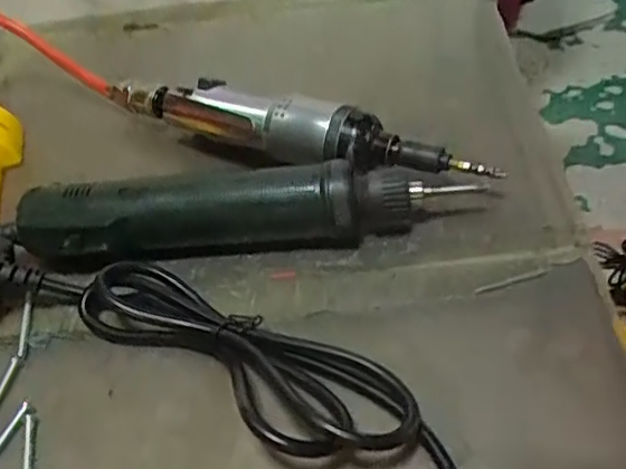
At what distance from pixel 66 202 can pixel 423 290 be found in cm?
20.1

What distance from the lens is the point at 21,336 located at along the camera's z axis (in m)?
0.33

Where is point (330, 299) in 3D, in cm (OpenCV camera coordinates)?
(0.9, 3.3, 33.0)

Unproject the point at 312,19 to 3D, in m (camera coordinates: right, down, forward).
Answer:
(-0.001, -0.230, 0.699)

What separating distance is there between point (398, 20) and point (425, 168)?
1.139ft

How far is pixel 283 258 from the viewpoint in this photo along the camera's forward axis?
0.36 metres

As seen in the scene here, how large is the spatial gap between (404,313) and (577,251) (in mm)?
94

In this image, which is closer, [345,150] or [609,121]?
[345,150]

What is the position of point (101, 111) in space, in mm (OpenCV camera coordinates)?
(-161, -94, 497)

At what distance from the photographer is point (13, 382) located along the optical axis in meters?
0.32

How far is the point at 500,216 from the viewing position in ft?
1.17

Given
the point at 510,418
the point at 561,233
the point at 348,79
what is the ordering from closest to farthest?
the point at 510,418 < the point at 561,233 < the point at 348,79

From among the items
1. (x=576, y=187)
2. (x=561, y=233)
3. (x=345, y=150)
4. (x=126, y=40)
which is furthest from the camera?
(x=576, y=187)

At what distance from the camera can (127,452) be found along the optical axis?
0.924 feet

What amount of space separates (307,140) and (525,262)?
0.477 ft

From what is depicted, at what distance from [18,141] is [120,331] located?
0.21 meters

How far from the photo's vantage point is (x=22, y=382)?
315 mm

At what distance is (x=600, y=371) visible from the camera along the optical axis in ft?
0.93

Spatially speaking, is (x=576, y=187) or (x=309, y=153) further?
(x=576, y=187)

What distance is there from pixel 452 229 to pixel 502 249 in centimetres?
3.0

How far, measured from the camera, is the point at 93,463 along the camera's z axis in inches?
11.04

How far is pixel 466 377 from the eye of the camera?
0.29m
